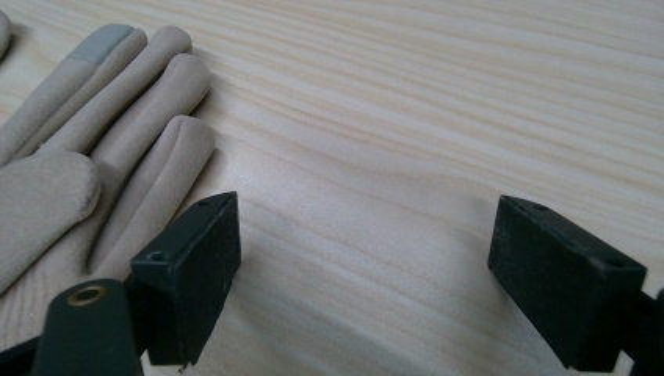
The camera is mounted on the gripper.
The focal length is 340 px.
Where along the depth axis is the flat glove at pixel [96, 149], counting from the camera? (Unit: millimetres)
105
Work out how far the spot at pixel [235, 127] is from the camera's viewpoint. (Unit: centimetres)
13.2
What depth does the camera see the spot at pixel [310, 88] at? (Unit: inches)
5.6
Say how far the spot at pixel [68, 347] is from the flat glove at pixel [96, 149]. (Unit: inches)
3.1
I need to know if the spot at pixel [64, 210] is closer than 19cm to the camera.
yes
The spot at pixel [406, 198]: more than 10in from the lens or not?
no
